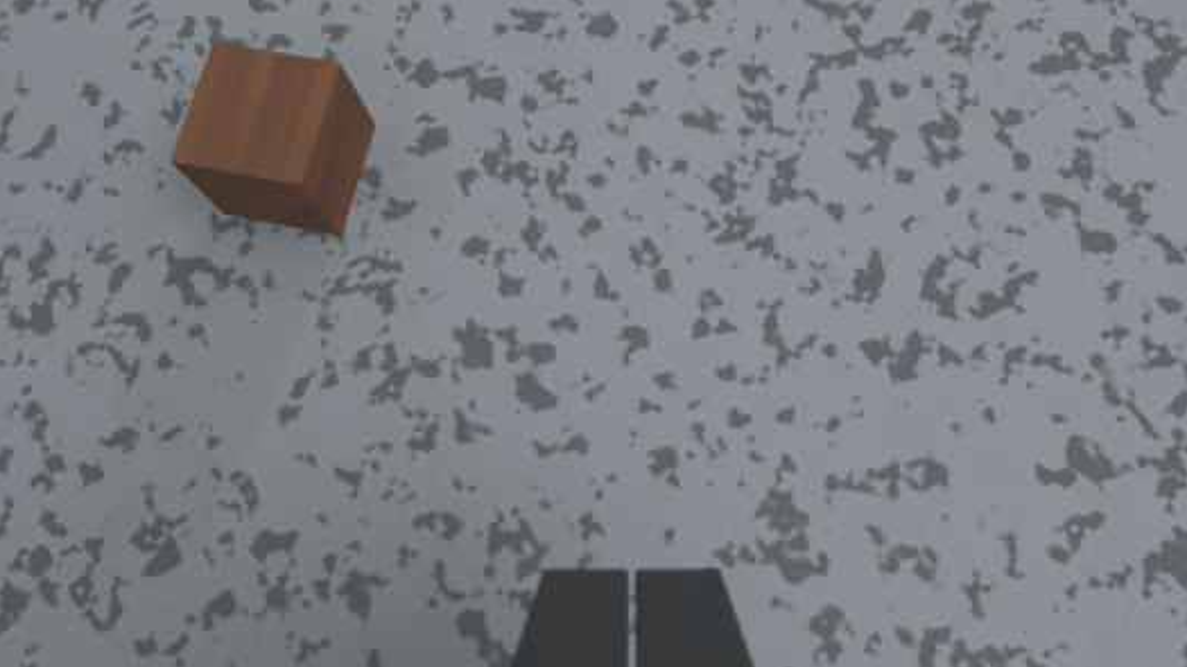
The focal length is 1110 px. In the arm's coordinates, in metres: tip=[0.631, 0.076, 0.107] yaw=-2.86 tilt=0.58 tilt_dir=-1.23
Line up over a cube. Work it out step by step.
Cube: at (274, 139)
Spot straight below the gripper: (646, 633)
Error right in the picture ≈ -0.058 m
Error up in the picture ≈ 0.076 m
Picture right, in the arm's axes = (cos(yaw), sin(yaw)) = (cos(-2.86), sin(-2.86)) = (-0.961, -0.278)
Picture up, in the arm's axes = (-sin(yaw), cos(yaw)) = (0.278, -0.961)
Move = error right × picture right + error up × picture up = -0.058 × (-0.961, -0.278) + 0.076 × (0.278, -0.961) = (0.077, -0.057) m
Goal = tip + move = (0.631, 0.076) + (0.077, -0.057) = (0.708, 0.019) m
Distance to move = √(0.077² + (-0.057)²) = 0.096 m
Lined up before moving (within 0.02 m)? 0.096 ≥ 0.02, so no
